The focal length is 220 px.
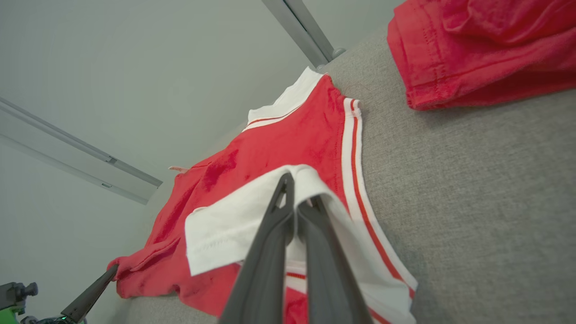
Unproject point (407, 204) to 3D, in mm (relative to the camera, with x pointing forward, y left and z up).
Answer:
(126, -69, -26)

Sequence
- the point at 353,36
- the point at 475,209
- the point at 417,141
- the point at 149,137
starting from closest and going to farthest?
1. the point at 475,209
2. the point at 417,141
3. the point at 353,36
4. the point at 149,137

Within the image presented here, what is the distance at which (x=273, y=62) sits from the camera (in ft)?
1.99

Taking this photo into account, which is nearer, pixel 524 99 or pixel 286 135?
pixel 524 99

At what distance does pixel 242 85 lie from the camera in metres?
0.67

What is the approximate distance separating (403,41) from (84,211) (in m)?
1.09

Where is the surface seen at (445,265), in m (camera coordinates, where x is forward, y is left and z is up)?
(0.101, -0.074, -0.049)

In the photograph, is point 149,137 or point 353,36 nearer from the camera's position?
point 353,36

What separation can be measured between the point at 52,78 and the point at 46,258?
1.893ft

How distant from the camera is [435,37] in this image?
0.12 meters

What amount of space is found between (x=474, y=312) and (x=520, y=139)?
8.3 cm

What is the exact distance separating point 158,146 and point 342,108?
2.891 feet

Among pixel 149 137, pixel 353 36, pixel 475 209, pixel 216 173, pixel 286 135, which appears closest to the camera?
pixel 475 209

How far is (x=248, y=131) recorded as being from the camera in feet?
0.97

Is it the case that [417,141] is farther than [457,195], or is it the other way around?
[417,141]

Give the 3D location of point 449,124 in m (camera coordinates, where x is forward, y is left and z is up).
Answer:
(0.132, -0.098, 0.021)

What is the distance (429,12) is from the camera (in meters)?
0.13

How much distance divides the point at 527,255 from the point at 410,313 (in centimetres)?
5.3

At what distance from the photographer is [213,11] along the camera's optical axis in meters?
0.53

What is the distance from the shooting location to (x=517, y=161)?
0.328 ft

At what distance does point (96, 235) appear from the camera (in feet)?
2.59

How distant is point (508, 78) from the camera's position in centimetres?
10.3
